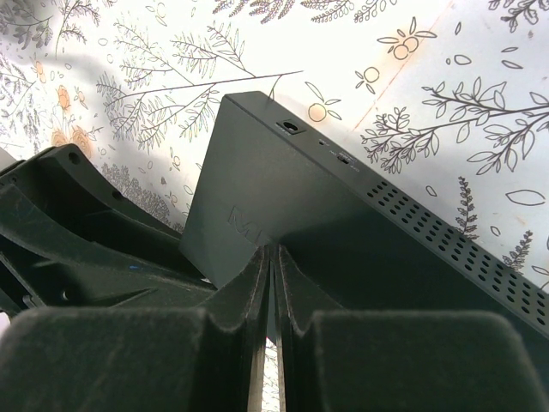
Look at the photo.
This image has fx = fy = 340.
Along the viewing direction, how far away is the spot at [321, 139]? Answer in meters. 0.140m
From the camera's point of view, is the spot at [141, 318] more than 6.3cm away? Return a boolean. False
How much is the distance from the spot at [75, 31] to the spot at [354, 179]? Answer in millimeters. 229mm
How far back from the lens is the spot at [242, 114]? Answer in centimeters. 13.7cm
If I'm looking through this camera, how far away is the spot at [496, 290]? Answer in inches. 4.2in
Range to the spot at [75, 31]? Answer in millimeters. 232mm
